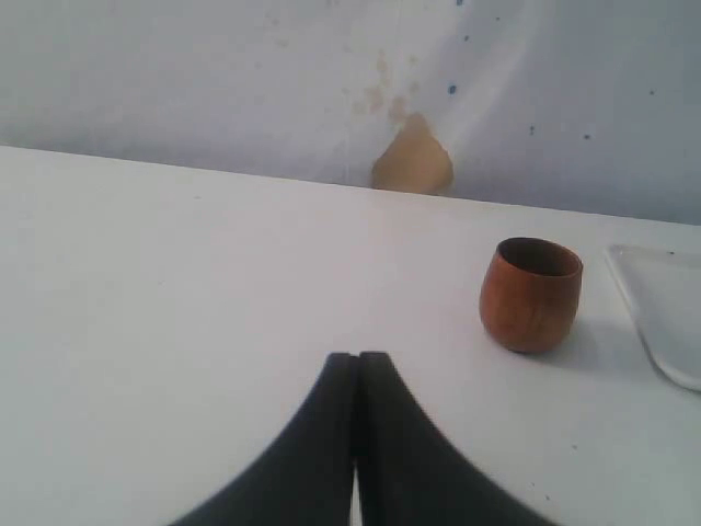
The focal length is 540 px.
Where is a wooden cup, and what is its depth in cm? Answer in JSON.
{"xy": [531, 297], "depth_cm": 33.6}
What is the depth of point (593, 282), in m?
0.471
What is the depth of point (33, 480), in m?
0.258
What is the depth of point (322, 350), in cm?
35.9
